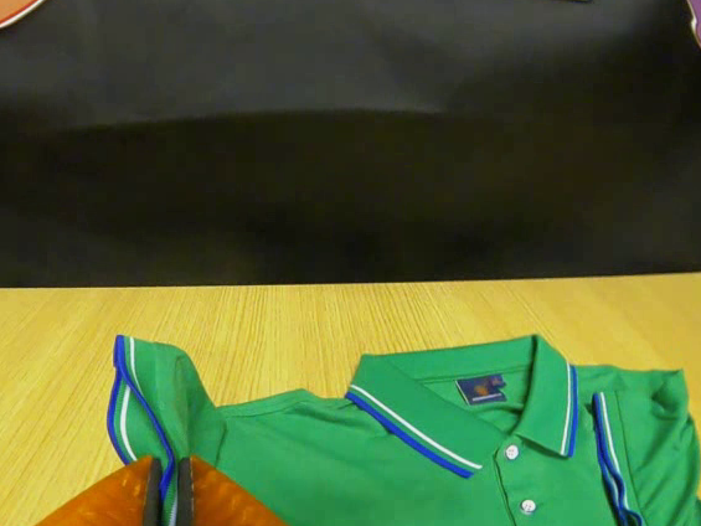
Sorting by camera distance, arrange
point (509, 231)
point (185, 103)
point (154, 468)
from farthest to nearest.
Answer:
point (509, 231), point (185, 103), point (154, 468)

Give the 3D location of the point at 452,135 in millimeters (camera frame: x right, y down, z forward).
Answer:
(126, -159, 425)

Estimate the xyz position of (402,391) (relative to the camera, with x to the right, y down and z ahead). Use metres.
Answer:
(0.037, 0.086, 0.235)

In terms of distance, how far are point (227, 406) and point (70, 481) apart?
0.357 ft

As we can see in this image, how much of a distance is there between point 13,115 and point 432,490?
1.769 ft

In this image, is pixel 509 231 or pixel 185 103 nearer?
pixel 185 103

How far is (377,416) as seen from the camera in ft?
0.711

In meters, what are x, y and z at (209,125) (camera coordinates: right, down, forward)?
(-0.132, -0.162, 0.367)

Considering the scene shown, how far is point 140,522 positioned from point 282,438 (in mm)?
132

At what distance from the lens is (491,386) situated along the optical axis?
0.251 m

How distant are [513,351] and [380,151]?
257 mm

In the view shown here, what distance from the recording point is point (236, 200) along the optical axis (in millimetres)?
410

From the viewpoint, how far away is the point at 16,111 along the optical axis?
0.982 ft

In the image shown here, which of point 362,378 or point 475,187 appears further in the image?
point 475,187

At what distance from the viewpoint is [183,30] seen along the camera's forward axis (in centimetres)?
31.4

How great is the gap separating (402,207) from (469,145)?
0.389 ft

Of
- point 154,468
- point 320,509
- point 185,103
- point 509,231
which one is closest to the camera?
point 154,468

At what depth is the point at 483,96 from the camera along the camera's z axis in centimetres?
41.1

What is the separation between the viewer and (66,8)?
0.262 meters

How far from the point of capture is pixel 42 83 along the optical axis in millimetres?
297

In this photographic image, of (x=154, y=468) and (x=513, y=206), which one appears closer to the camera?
(x=154, y=468)

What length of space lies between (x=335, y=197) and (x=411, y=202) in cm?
8.8

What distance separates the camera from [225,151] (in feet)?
1.259
